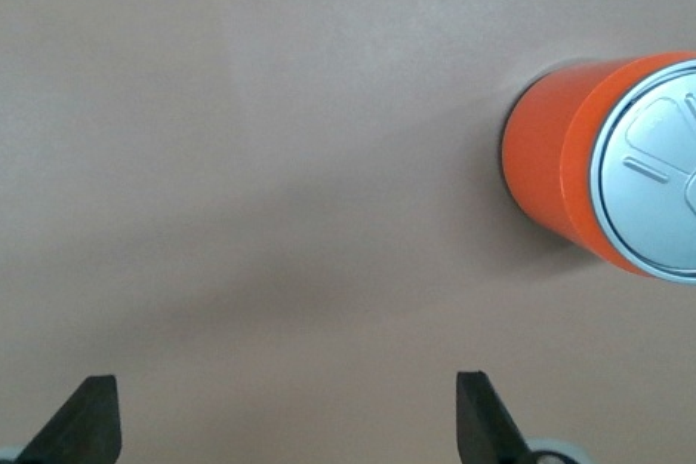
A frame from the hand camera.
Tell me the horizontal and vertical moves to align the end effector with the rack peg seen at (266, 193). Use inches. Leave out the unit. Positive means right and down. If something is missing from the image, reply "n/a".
n/a

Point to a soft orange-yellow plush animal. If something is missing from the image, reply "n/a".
n/a

